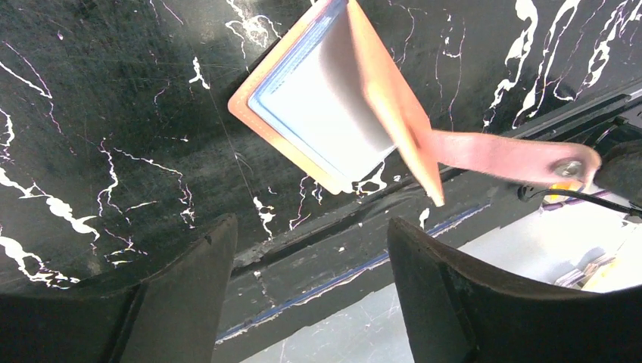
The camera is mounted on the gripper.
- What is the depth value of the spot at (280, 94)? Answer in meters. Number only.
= 0.176
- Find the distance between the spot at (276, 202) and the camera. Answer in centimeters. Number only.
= 22.8
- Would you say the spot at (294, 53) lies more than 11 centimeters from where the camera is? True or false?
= true
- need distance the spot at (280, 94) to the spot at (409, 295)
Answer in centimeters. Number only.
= 11.9
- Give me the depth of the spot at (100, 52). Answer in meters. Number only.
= 0.137
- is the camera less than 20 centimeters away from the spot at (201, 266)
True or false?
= true
